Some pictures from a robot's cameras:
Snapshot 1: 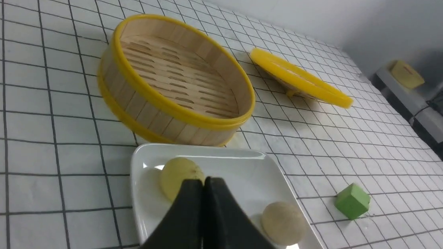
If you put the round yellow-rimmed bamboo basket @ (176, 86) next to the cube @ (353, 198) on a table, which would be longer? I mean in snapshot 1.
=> The round yellow-rimmed bamboo basket
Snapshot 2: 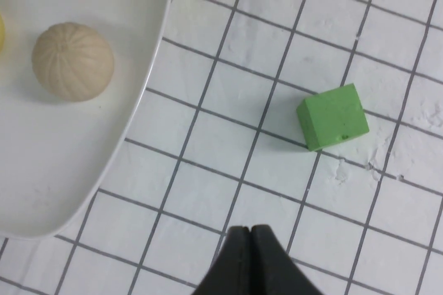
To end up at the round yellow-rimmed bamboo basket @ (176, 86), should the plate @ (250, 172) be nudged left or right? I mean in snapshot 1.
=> Left
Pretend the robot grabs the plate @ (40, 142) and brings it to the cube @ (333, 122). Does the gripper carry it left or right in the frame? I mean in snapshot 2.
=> Right
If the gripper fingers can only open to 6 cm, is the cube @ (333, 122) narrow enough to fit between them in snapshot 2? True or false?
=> True
